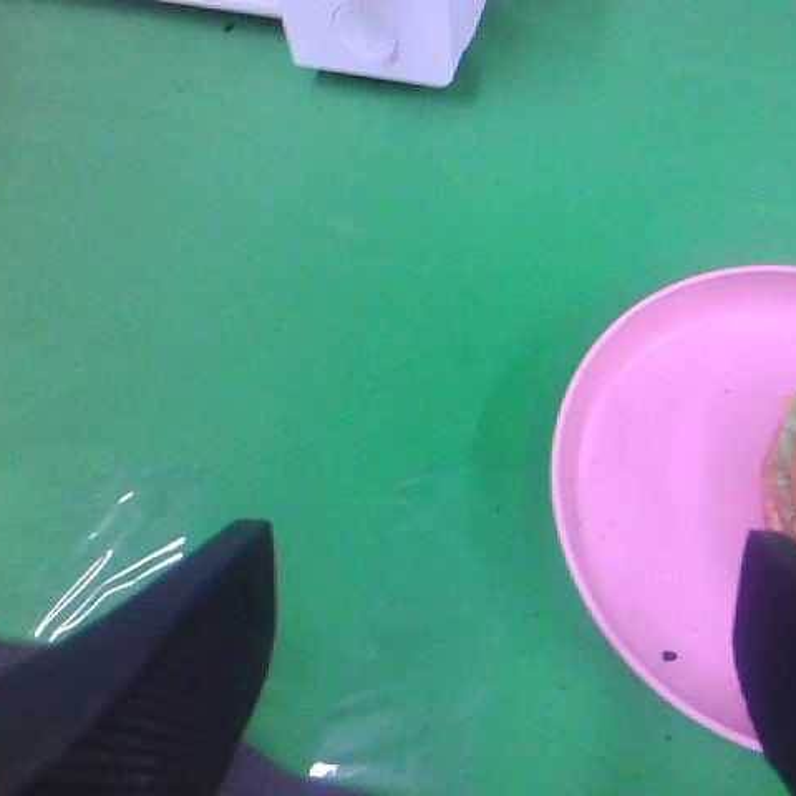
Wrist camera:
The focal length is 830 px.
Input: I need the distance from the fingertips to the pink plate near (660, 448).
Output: Distance is 10.6 inches.
